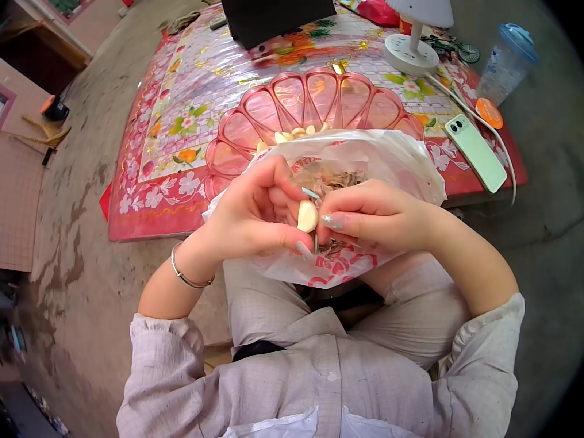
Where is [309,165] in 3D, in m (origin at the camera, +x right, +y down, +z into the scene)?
(0.023, -0.070, 0.288)

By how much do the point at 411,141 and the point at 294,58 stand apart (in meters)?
0.39

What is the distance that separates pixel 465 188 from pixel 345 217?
0.950 ft

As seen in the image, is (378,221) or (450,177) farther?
(450,177)

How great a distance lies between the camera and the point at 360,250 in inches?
8.57

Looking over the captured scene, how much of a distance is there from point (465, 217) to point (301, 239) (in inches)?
28.60

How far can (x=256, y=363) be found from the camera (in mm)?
269

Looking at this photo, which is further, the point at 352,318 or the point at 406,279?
the point at 352,318

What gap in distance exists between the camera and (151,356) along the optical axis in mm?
197

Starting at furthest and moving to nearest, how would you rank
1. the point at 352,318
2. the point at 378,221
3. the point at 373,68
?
the point at 352,318, the point at 373,68, the point at 378,221

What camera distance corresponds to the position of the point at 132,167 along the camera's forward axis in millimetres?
421

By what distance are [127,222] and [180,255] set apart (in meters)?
0.30

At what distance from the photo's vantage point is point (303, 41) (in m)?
0.42

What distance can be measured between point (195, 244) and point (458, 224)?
25.3cm

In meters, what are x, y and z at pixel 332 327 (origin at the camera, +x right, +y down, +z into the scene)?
(0.084, 0.217, 0.408)

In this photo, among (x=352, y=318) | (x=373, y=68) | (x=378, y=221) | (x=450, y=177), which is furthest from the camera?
(x=352, y=318)

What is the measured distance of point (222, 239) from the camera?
17.7cm

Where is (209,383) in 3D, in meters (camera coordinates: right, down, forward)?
(-0.099, 0.209, 0.213)

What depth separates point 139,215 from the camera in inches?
15.39

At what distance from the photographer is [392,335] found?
334 mm

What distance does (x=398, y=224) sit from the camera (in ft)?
0.50

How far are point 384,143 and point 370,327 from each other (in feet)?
1.21

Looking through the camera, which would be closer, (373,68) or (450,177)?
(450,177)
